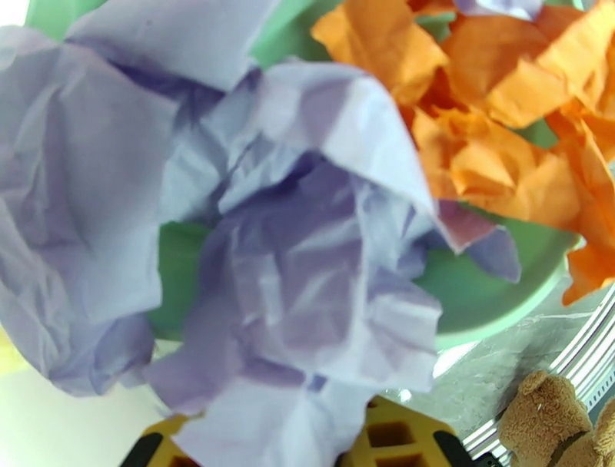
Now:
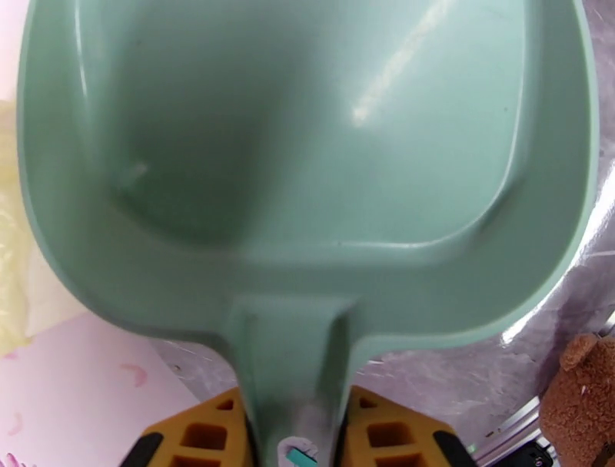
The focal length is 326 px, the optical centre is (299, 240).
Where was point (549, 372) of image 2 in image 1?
[507, 398]
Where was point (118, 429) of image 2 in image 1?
[91, 442]
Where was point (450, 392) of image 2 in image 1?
[434, 411]
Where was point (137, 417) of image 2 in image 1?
[110, 429]
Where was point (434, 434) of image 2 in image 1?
on the gripper
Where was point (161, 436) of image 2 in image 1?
on the gripper
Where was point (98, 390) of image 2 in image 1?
[67, 398]
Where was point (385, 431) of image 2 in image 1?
on the gripper
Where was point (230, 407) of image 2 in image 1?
on the gripper
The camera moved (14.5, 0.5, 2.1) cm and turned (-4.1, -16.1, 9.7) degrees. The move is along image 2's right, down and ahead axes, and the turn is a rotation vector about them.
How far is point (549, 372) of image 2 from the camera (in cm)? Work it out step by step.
In image 1: (507, 398)
Lens distortion: too large to triangulate
Depth by eye ≈ 21.9 cm
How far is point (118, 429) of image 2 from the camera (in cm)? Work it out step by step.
In image 1: (91, 442)
Lens distortion: too large to triangulate
Depth by eye ≈ 39.3 cm
